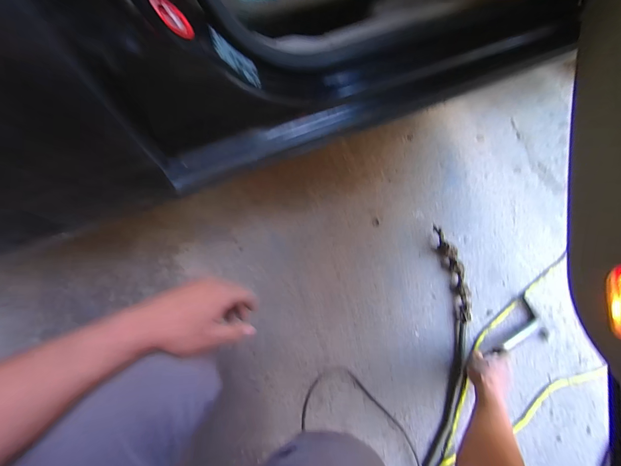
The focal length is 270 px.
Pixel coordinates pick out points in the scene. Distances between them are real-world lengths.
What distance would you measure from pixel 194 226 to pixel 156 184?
0.352 metres

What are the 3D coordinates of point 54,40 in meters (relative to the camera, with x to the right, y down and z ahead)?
(-0.269, -0.203, 0.286)

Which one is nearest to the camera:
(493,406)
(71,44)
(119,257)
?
(71,44)

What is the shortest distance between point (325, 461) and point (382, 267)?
0.510 m

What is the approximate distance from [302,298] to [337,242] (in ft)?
0.624

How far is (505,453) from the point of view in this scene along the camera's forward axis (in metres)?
0.417

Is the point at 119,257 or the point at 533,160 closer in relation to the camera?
the point at 119,257

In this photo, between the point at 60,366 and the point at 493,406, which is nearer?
the point at 60,366

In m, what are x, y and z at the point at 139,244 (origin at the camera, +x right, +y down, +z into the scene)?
(-0.501, 0.034, 0.796)

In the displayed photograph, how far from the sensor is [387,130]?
945mm

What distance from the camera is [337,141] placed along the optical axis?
905 millimetres

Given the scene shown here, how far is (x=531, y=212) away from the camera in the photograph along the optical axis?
91.2cm

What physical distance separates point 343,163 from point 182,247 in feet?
1.852

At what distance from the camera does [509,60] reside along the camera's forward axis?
662 millimetres

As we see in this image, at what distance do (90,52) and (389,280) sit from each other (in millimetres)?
747

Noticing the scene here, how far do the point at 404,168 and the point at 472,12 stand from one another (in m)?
0.403

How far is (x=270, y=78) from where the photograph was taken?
512 millimetres

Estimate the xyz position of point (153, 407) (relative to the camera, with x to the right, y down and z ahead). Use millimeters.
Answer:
(-175, 194, 303)

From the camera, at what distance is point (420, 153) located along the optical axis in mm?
918

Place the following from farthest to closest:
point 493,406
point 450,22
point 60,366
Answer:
point 450,22, point 493,406, point 60,366

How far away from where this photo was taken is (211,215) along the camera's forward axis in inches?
32.00

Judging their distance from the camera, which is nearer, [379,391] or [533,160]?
[379,391]

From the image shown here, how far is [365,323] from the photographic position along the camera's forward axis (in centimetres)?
72.5
